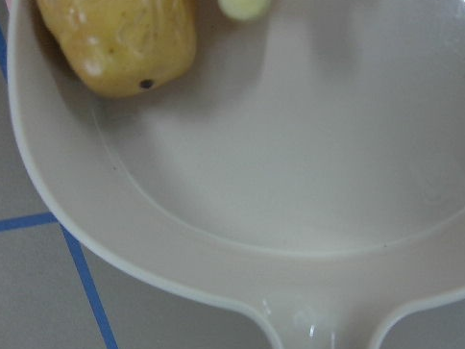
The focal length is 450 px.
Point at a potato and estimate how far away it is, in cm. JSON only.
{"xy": [114, 25], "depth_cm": 16.9}
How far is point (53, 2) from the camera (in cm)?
16.7
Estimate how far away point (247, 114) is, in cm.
19.0
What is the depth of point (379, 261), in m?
0.177
